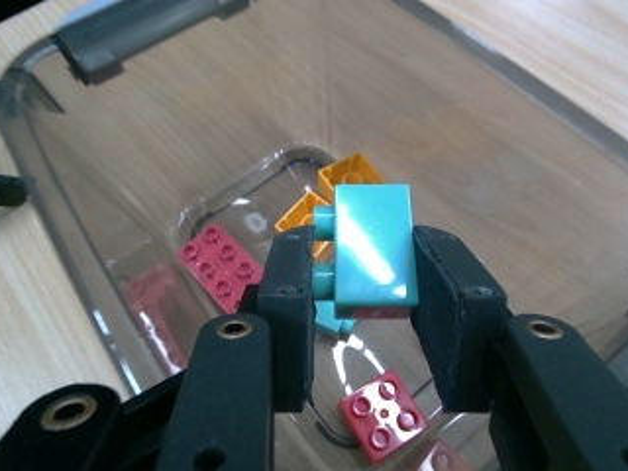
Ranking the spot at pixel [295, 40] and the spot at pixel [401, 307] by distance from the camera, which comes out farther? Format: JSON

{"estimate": "spot at pixel [295, 40]"}

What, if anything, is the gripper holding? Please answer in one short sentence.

The gripper is holding a teal toy brick.

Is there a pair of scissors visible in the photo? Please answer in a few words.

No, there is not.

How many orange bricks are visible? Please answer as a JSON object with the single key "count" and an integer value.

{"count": 2}

